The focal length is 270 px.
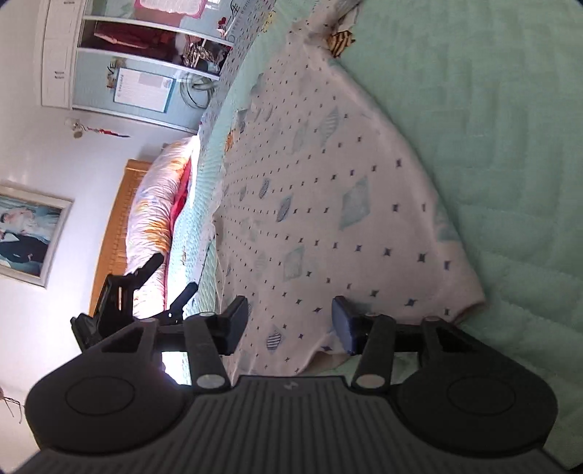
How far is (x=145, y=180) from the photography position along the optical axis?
1500 mm

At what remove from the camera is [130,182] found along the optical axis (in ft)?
5.994

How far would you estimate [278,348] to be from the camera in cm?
19.5

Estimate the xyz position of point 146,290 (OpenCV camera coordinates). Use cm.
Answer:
(-69.7, 24.8, 114.2)

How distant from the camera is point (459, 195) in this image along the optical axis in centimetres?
9.1

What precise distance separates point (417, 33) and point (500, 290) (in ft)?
0.486

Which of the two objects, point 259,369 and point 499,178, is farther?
point 259,369

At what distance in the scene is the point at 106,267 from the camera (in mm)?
1452

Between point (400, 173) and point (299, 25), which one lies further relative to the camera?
point (299, 25)

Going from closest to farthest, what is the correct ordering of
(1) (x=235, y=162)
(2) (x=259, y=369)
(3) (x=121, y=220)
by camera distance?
(2) (x=259, y=369)
(1) (x=235, y=162)
(3) (x=121, y=220)

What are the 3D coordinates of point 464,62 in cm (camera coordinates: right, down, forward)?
(8.0, -8.2, 8.8)

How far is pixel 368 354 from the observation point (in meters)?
0.070

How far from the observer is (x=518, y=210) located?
6.7cm

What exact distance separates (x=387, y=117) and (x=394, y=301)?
9.7 centimetres

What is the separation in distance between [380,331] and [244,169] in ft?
1.135

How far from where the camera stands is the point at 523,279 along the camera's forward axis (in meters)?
0.062

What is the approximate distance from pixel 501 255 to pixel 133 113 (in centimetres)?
313.2
